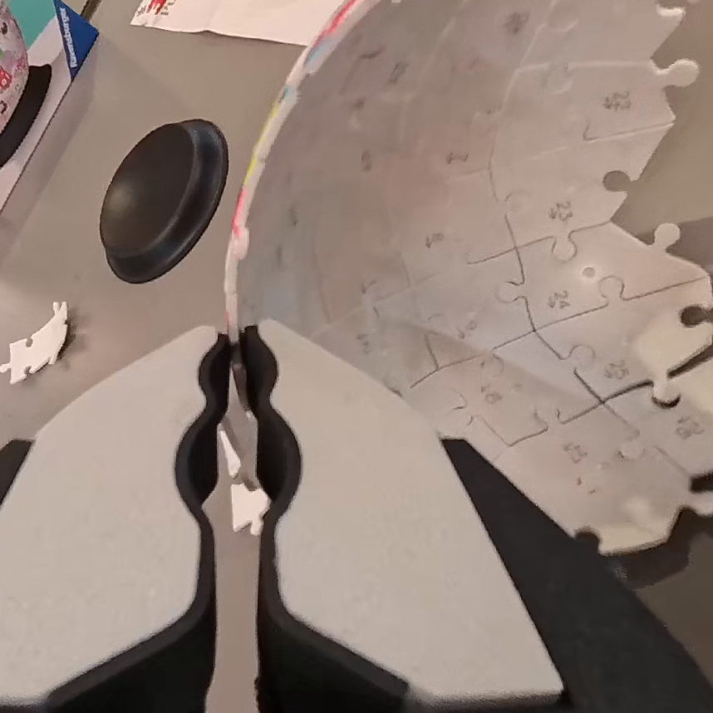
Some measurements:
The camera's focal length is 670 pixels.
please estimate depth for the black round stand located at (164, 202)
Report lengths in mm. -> 315 mm.
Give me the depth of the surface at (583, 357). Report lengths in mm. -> 187 mm.
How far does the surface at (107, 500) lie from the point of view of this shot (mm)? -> 80 mm.
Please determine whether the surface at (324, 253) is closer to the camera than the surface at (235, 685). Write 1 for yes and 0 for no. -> 1
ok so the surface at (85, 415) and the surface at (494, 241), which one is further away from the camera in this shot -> The surface at (494, 241).
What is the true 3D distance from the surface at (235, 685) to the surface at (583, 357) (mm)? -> 152 mm.
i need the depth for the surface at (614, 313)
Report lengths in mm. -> 188 mm.
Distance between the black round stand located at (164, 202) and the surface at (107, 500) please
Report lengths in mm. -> 260 mm.
